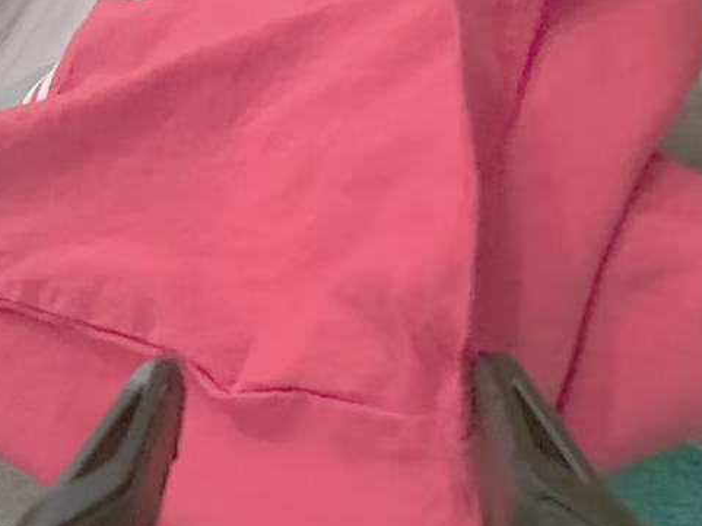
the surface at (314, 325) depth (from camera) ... 0.15 m
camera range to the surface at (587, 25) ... 0.14 m
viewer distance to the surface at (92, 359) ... 0.19 m
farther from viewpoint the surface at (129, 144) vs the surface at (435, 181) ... the surface at (129, 144)
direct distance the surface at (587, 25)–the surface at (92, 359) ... 0.14 m
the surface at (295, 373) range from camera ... 0.14 m
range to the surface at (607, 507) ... 0.08 m
